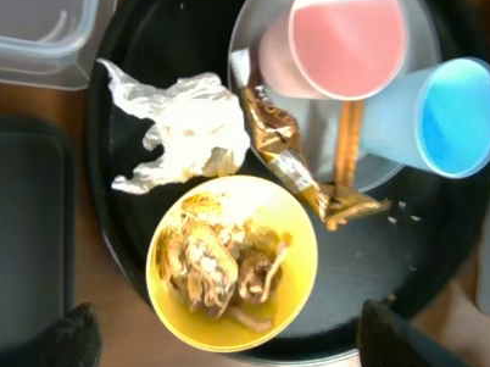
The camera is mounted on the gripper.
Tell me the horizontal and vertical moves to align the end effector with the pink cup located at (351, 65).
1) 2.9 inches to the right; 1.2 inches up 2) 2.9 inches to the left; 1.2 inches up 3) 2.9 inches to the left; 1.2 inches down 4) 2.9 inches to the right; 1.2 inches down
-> 1
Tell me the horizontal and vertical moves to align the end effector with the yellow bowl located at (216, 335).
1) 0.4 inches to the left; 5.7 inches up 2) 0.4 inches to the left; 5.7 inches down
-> 2
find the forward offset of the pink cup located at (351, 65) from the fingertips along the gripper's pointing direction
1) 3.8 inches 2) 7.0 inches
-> 2
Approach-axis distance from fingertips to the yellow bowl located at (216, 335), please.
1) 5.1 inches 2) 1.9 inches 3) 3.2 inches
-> 1
